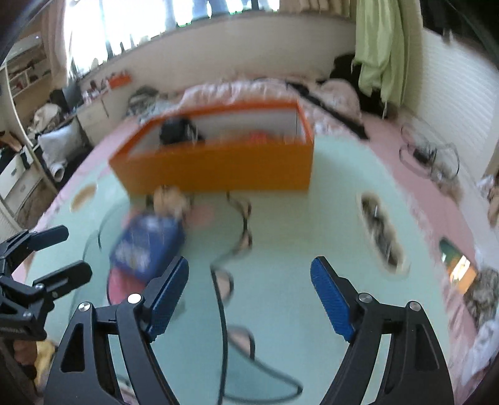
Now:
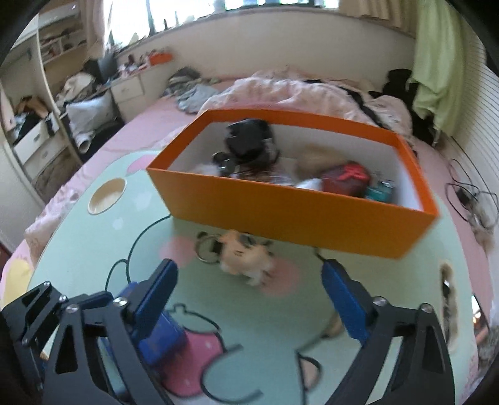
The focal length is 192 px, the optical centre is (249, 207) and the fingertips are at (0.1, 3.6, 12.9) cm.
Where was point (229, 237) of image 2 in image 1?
[156, 190]
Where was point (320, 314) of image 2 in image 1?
[229, 236]
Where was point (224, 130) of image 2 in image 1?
[159, 128]
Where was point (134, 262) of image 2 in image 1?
[104, 234]
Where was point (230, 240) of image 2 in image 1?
[158, 193]
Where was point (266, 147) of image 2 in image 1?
[185, 131]
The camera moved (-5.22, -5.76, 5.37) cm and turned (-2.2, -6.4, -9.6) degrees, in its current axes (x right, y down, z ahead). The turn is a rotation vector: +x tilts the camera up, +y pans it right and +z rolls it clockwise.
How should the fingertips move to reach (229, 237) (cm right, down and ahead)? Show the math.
Same point in image 1: (156, 190)
Lens distortion: small
With the camera's turn undone = (156, 190) rotated by (2.2, 6.4, 9.6) degrees = (185, 171)
Shift in y = 171 - 237 = -66 px
Pixels from centre = 171 - 207 = -36 px
Depth = (focal length · move down - pixels from centre · move ahead) / shift = (192 · (-5.76) - (-36) · 5.37) / (-66) = (-1105.92 - (-193.32)) / (-66) = -912.6 / (-66) = 13.8 cm
Right of the camera = (x - centre x) · depth / focal length = (229 - 249) · 13.8 / 192 = -1.4 cm
Down from the camera = (y - centre y) · depth / focal length = (237 - 207) · 13.8 / 192 = 2.2 cm
Offset = (right, down, depth) - fingertips = (-1.4, 2.2, 13.8) - (0.1, 3.6, 12.9) = (-1.5, -1.4, 0.9) cm
Between the fingers? maybe
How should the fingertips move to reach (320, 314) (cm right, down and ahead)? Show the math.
Same point in image 1: (229, 236)
Lens distortion: too large to triangulate
Depth ≈ 11.3 cm
Right of the camera ≈ 5.0 cm
Down from the camera ≈ 7.5 cm
Offset = (right, down, depth) - fingertips = (5.0, 7.5, 11.3) - (0.1, 3.6, 12.9) = (4.9, 3.9, -1.6) cm
Between the fingers? no
